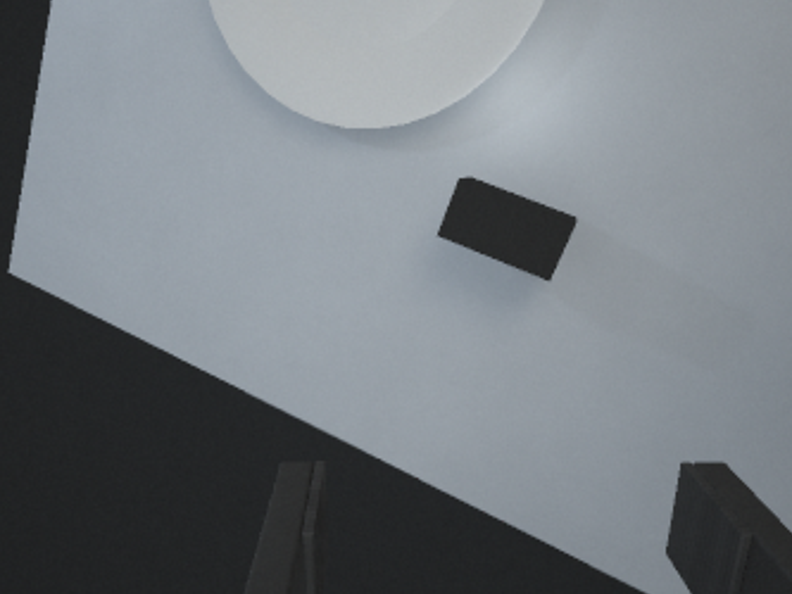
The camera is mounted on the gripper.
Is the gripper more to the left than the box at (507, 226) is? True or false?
true
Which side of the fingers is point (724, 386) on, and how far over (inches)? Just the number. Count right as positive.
7.3
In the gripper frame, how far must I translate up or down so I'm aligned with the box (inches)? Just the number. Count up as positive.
0.7
